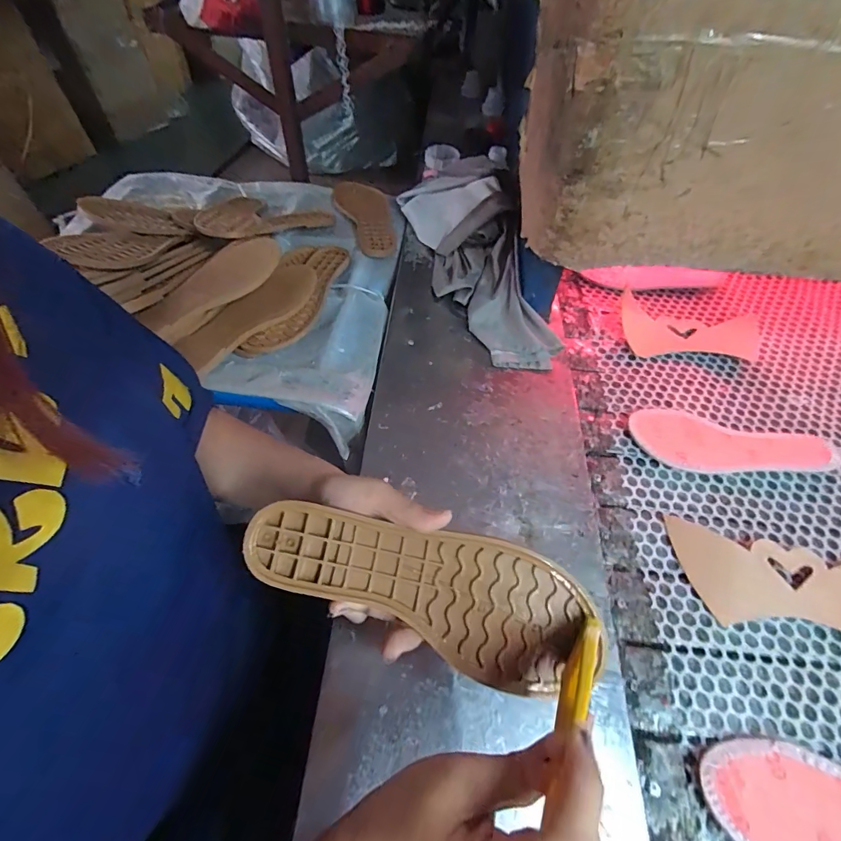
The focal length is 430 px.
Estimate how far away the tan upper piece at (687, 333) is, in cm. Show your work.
Edges: (621, 320), (759, 349)
True size ≈ 20.3 cm
Apparent size = √((759 − 621)² + (349 − 320)²) = 141 px
Depth = focal length × true size / apparent size = 430 × 20.3 / 141 = 61.9 cm
